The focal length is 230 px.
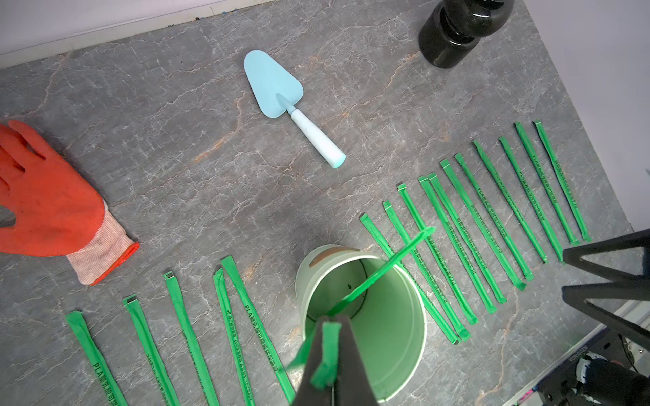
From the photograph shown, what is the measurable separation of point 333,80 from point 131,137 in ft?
1.00

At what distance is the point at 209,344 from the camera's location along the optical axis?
0.980 feet

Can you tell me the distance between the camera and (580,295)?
0.652 feet

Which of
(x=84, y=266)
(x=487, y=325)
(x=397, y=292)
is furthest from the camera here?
(x=487, y=325)

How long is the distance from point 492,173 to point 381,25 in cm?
31.4

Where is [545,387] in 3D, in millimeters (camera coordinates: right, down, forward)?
(352, 285, 369)

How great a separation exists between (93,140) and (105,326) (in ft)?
0.74

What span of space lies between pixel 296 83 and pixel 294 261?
0.831 feet

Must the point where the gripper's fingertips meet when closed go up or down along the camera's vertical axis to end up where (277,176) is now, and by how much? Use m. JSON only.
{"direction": "up", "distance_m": 0.083}

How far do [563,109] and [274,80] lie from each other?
0.56 metres

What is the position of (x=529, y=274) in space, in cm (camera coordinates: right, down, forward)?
(34.3, 11.9, 38.9)

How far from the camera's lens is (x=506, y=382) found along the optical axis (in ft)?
1.19

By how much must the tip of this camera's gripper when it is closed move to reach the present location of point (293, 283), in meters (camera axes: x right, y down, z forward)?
(-0.049, 0.060, 0.230)

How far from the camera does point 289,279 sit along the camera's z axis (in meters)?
0.33

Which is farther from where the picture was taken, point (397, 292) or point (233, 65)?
point (233, 65)

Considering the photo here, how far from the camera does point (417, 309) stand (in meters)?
0.20

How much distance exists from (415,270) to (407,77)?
0.31m

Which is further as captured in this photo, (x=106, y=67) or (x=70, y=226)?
(x=106, y=67)

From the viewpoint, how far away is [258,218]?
329 millimetres

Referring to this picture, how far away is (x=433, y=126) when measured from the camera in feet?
1.31

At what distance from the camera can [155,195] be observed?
0.31 meters

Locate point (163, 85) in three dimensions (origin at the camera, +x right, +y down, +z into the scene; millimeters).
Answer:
(-238, -156, 330)

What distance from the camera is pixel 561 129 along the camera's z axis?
45.0 centimetres

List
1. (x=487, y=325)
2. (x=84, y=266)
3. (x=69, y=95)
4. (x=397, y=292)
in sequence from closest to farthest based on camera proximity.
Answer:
(x=397, y=292) → (x=84, y=266) → (x=69, y=95) → (x=487, y=325)

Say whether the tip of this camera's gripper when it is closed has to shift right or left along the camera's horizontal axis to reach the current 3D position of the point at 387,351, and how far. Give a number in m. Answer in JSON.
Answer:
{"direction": "right", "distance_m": 0.058}

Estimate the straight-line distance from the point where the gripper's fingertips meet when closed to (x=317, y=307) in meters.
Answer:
0.24
